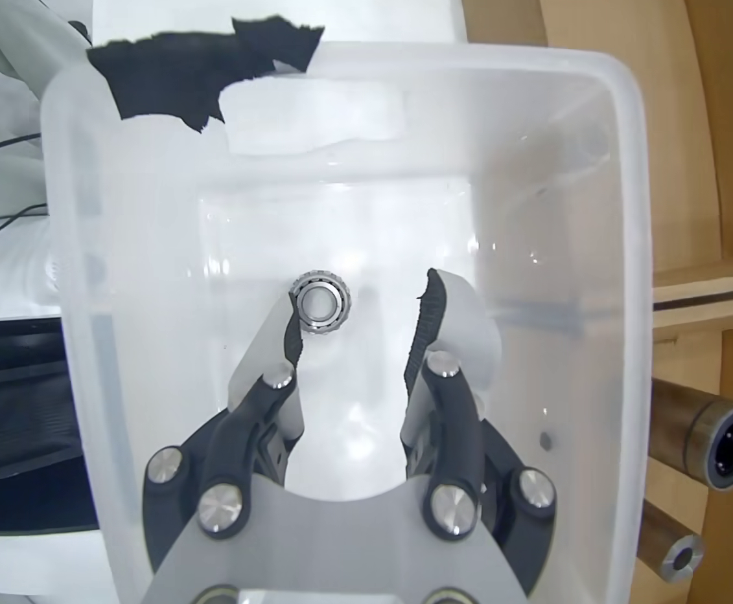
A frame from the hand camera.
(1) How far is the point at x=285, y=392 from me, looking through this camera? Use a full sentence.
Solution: The point at x=285, y=392 is at a depth of 0.082 metres.
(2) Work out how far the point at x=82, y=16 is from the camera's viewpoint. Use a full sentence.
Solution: From the viewpoint of this photo, the point at x=82, y=16 is 0.609 metres away.
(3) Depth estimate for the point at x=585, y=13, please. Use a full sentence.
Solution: The point at x=585, y=13 sits 0.195 metres from the camera.
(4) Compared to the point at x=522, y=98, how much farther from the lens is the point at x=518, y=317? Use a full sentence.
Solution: The point at x=518, y=317 sits deeper in the scene than the point at x=522, y=98, by 0.056 metres.
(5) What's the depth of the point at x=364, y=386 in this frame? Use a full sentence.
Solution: The photo places the point at x=364, y=386 at a depth of 0.196 metres.
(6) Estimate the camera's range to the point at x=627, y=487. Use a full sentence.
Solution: The estimated depth of the point at x=627, y=487 from the camera is 0.118 metres.
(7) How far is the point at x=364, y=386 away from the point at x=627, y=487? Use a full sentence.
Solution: In the real scene, the point at x=364, y=386 and the point at x=627, y=487 are separated by 0.132 metres, point to point.
